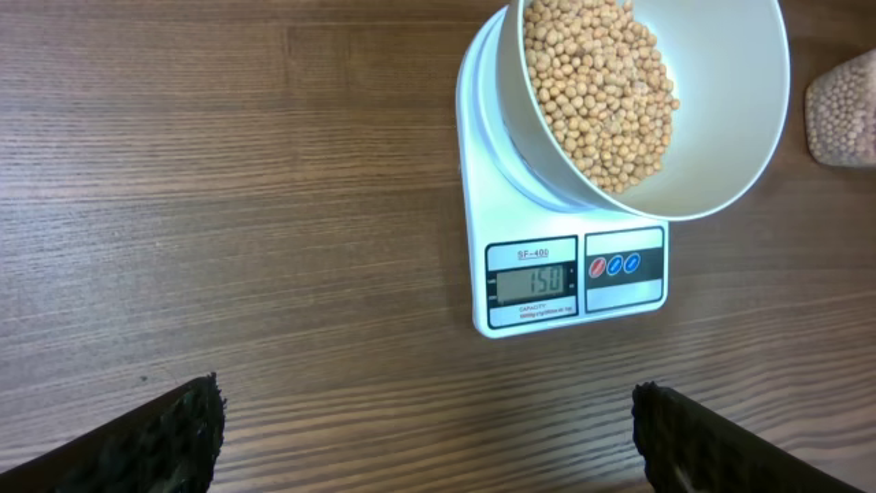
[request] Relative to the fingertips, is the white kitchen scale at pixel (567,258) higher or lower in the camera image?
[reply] In the camera image, the white kitchen scale at pixel (567,258) appears higher than the fingertips.
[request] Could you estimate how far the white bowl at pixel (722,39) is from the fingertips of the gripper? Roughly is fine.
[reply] 29 cm, roughly.
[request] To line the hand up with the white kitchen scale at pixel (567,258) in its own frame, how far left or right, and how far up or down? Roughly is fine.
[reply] Move the gripper 8 cm right and 6 cm down.
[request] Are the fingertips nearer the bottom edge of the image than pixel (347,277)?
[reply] Yes.
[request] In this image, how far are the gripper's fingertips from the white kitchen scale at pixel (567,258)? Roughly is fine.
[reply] The gap is 22 cm.
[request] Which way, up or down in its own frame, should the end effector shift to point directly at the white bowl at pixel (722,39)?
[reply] To aim directly at the white bowl at pixel (722,39), the end effector must shift, in its own frame, up.
